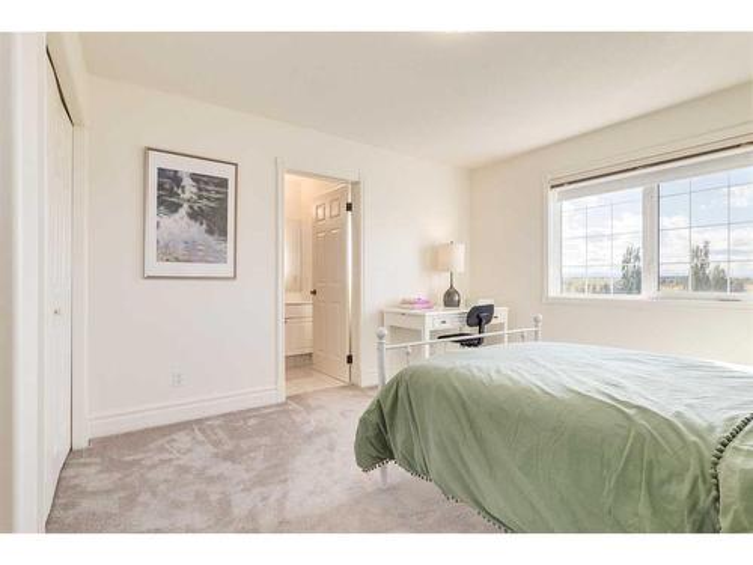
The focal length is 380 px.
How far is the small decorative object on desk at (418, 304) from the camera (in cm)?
368.2
